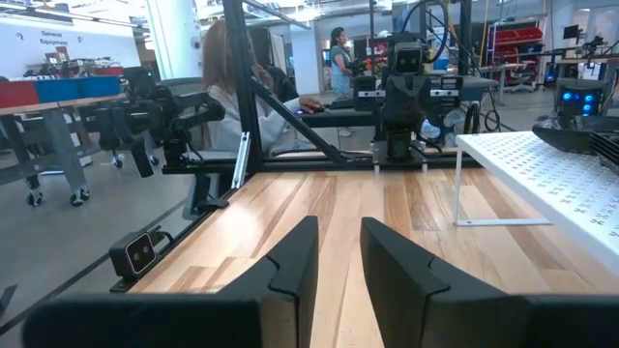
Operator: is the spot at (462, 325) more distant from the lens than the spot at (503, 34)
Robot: no
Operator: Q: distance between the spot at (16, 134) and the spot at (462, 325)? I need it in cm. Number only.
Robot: 362
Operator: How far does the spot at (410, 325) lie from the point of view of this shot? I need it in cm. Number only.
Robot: 7
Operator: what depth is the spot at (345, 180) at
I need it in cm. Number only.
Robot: 71
